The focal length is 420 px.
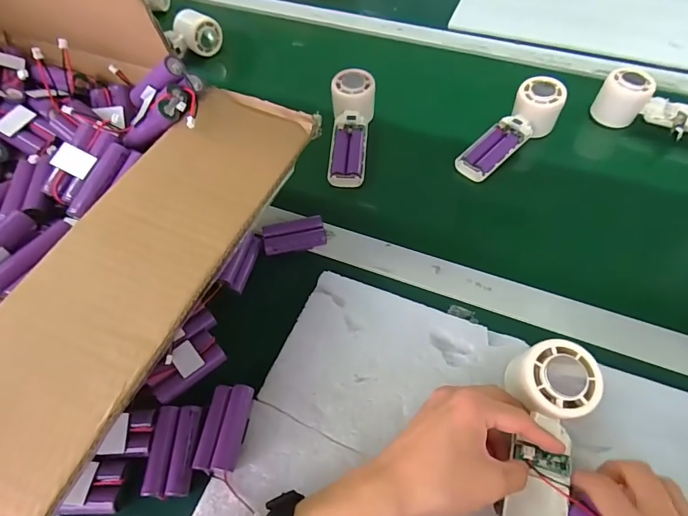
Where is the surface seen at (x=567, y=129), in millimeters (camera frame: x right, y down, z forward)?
(320, -184, 603)

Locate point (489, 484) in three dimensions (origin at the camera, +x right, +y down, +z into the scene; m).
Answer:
(0.091, 0.143, 0.264)

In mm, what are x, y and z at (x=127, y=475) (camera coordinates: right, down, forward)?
(-171, 172, 332)

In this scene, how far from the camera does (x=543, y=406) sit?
30.5 cm

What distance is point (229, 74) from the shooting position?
710 mm

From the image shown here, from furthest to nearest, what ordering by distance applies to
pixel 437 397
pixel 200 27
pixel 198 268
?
pixel 200 27
pixel 437 397
pixel 198 268

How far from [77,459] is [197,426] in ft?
0.488

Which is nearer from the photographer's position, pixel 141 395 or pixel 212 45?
pixel 141 395

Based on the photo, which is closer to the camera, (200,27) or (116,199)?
(116,199)

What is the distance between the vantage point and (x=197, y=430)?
13.58 inches

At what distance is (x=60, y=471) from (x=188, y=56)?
65.2 centimetres

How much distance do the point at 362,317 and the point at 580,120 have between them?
0.442m

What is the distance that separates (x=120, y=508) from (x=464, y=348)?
1.017ft

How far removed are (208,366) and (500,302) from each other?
0.285 meters

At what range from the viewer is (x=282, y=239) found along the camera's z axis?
1.476 ft

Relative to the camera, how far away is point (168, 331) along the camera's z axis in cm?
24.0

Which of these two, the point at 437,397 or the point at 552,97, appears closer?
the point at 437,397

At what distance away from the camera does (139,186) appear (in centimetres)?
29.4

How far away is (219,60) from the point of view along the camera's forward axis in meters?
0.698

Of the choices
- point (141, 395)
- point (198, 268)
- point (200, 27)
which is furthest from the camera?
point (200, 27)

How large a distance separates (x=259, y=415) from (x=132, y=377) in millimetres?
154

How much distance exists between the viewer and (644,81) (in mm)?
525

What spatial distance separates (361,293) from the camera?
41.1cm
